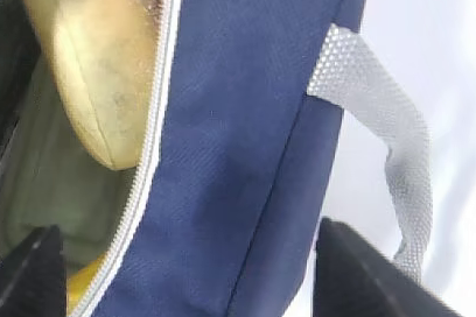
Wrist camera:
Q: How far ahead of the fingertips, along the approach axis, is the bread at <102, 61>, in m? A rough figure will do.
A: Around 0.11 m forward.
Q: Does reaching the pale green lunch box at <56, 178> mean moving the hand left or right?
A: Confirmed: left.
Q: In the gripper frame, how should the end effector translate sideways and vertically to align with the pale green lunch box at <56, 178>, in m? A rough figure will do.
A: Go 0.06 m left and 0.06 m down.
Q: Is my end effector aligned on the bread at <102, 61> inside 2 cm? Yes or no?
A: no
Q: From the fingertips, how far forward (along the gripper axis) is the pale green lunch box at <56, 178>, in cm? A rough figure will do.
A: Around 16 cm forward.
